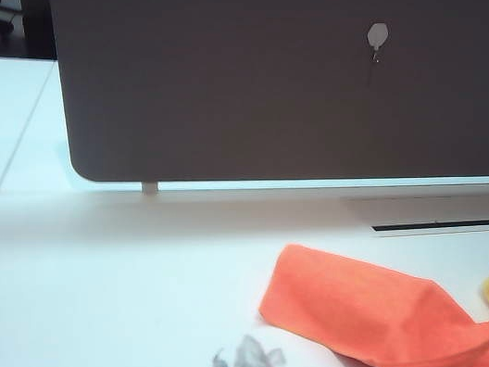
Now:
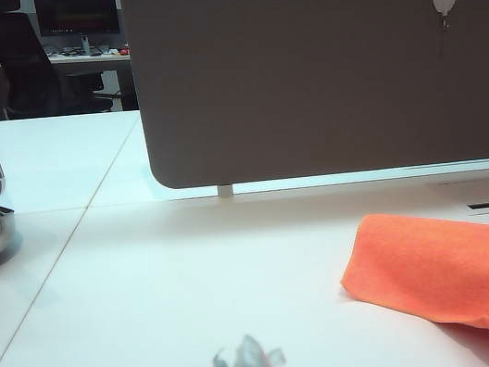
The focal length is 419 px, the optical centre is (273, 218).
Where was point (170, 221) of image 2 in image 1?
[91, 219]
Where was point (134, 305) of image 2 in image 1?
[54, 323]
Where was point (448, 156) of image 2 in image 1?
[362, 173]
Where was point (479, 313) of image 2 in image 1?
[369, 354]
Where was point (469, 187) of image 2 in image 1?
[375, 206]
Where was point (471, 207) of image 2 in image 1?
[375, 228]
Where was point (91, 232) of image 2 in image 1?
[1, 227]
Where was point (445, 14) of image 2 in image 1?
[376, 48]
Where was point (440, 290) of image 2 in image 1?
[341, 326]
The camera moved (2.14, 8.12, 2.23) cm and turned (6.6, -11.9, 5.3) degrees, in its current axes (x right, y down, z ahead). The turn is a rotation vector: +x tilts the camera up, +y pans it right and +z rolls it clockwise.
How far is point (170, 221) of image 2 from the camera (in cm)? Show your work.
In image 1: (91, 219)
Lens distortion: small
Without the rotation = (91, 219) rotated by (-6.6, 11.9, -5.3) degrees = (189, 278)
Disparity in y = 278 - 221 = 57 px
Pixels from centre = 278 - 218 = 60 px
Depth = (focal length * move down - pixels from centre * move ahead) / disparity = (419 * 8.12 - 60 * 2.23) / 57 = (3402.28 - 133.8) / 57 = 3268.48 / 57 = 57.3 cm
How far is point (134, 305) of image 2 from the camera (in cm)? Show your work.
In image 1: (54, 323)
Lens distortion: small
Without the rotation = (54, 323) rotated by (-6.6, 11.9, -5.3) degrees = (161, 381)
Disparity in y = 381 - 305 = 76 px
Pixels from centre = 381 - 218 = 163 px
Depth = (focal length * move down - pixels from centre * move ahead) / disparity = (419 * 8.12 - 163 * 2.23) / 76 = (3402.28 - 363.49) / 76 = 3038.79 / 76 = 40.0 cm
